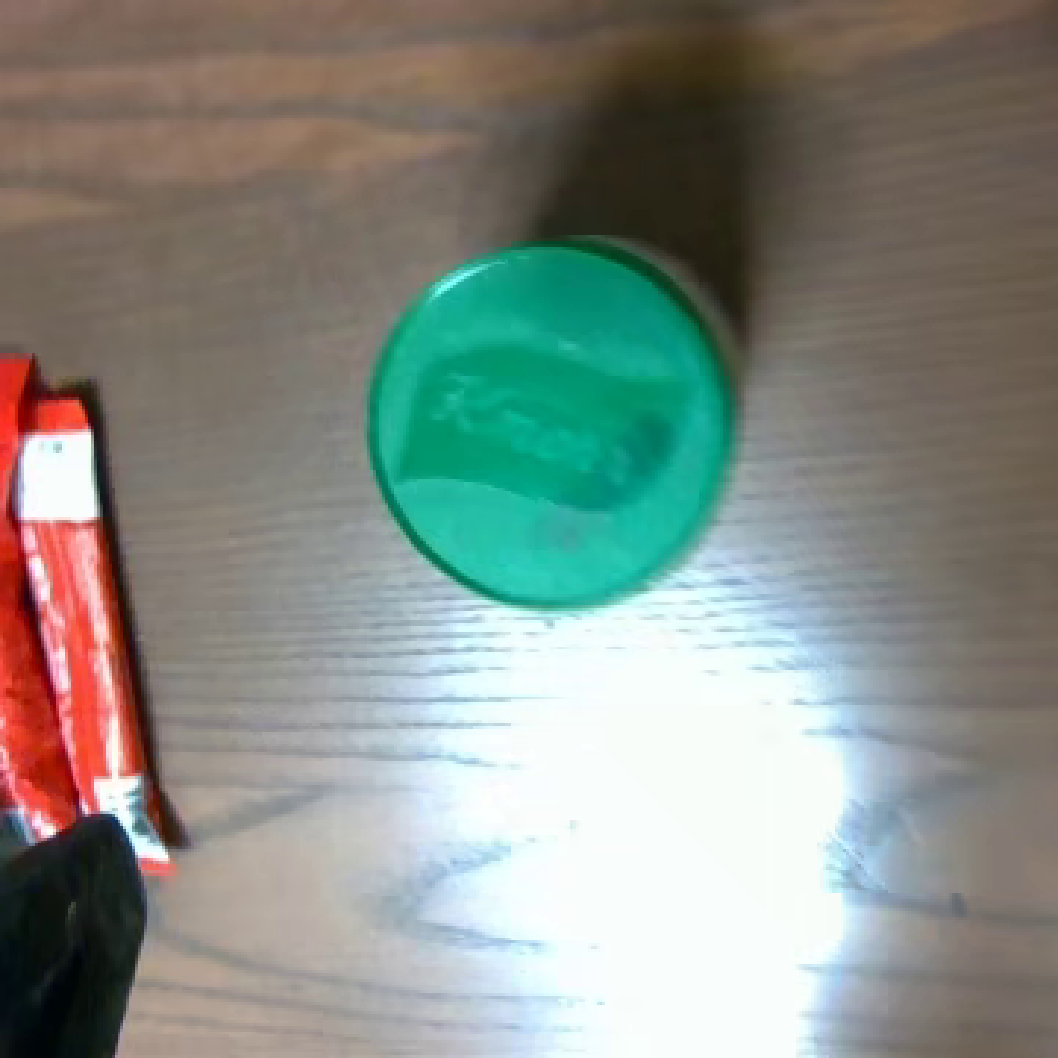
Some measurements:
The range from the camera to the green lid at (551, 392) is 16.6 cm.
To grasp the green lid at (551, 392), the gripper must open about 6.4 cm.
